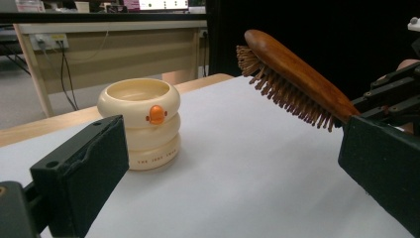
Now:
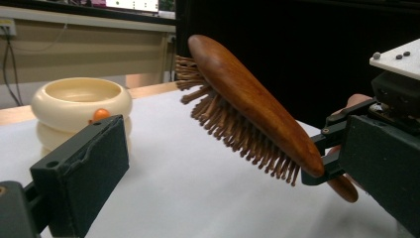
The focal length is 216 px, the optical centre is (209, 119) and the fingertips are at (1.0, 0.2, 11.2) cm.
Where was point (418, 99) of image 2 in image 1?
out of view
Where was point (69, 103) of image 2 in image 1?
[128, 102]
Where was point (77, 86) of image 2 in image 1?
[131, 87]
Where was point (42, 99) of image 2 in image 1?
[105, 100]
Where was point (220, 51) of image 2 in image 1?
[265, 38]
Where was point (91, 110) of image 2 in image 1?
[147, 107]
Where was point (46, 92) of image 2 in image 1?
[108, 94]
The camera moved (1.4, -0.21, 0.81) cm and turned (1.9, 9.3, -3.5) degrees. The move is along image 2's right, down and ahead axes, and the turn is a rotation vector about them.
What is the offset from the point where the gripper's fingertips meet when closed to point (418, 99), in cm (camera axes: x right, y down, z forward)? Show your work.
In image 1: out of view, so can't triangulate
Depth: about 16.0 cm
Right of the camera = (x - centre x) * depth / focal length = (418 - 209) * 16.0 / 216 = 15.5 cm
Down from the camera = (y - centre y) * depth / focal length = (99 - 119) * 16.0 / 216 = -1.5 cm
From the fingertips = (right, down, depth) - fingertips = (15.5, -1.5, 16.0) - (1.0, 0.2, 11.2) = (14.5, -1.7, 4.8) cm
Between the fingers? no
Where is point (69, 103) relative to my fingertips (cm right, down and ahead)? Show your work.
In image 1: (128, 102)
Lens distortion: small, but the point shifts too little to triangulate reliably
Depth: about 21.6 cm
Right of the camera: about -14.2 cm
Down from the camera: about -1.6 cm
From the fingertips = (right, down, depth) - fingertips = (-14.2, -1.6, 21.6) - (1.0, 0.2, 11.2) = (-15.2, -1.8, 10.4) cm
Between the fingers? no
